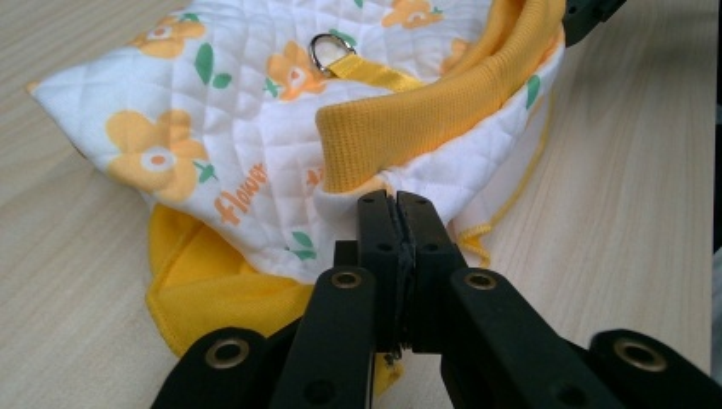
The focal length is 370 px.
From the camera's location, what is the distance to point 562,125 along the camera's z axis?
0.637 ft

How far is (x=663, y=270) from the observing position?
0.515ft

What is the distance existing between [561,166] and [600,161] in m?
0.02

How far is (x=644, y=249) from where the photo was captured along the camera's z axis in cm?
16.1

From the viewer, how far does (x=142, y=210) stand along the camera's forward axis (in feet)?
0.45

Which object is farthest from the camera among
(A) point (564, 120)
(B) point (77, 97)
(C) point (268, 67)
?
(A) point (564, 120)

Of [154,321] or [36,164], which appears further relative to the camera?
[36,164]

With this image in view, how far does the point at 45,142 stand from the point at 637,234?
0.26m

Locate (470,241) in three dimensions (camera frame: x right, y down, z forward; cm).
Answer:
(4.3, 1.4, 14.6)

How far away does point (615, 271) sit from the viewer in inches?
6.02

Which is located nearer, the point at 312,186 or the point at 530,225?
the point at 312,186

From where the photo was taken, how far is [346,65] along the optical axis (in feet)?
0.59

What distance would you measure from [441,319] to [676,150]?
201mm

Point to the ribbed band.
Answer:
(426, 115)

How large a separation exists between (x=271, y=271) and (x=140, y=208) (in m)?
0.07

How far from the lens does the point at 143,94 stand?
11.2 cm

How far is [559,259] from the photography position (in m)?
0.15

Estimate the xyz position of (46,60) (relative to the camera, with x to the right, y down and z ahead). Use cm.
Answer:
(-14.5, -6.6, 16.9)
